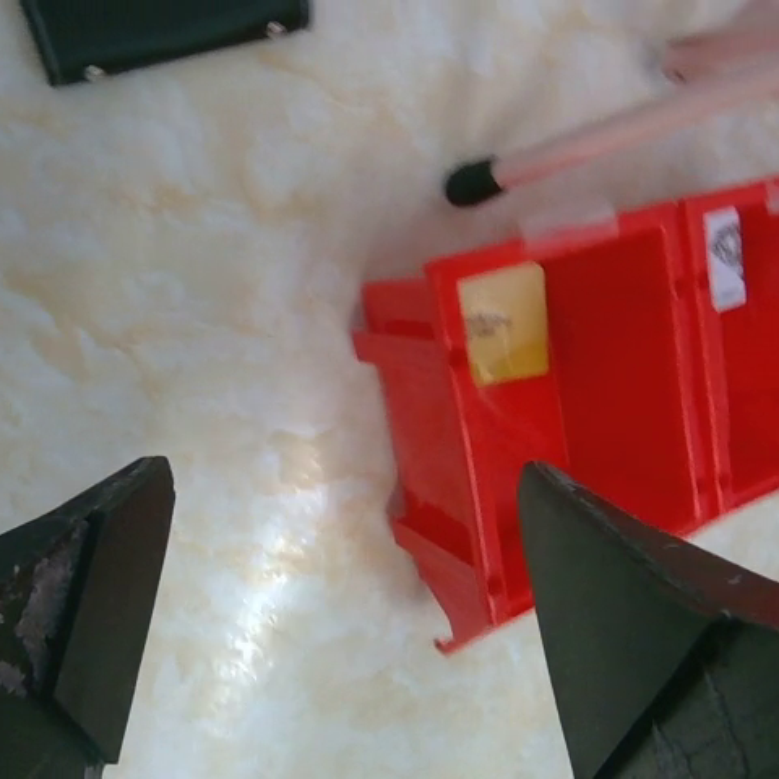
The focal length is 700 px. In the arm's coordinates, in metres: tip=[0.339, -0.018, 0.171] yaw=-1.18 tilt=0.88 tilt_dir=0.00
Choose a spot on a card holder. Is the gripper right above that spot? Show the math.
Card holder: at (101, 36)
Where the gripper would land: (185, 409)
Error right in the picture: about -0.032 m
Error up in the picture: about 0.138 m
Picture right, in the arm's axes = (cos(yaw), sin(yaw)) = (cos(-1.18), sin(-1.18)) = (0.381, -0.925)
Picture up, in the arm's axes = (-sin(yaw), cos(yaw)) = (0.925, 0.381)
Move = error right * picture right + error up * picture up = -0.032 * (0.381, -0.925) + 0.138 * (0.925, 0.381) = (0.115, 0.082) m
New position = tip + move = (0.339, -0.018) + (0.115, 0.082) = (0.454, 0.064) m
Length of the move = sqrt(0.115^2 + 0.082^2) = 0.141 m
Lined up (within 0.02 m)? 0.141 >= 0.02, so no
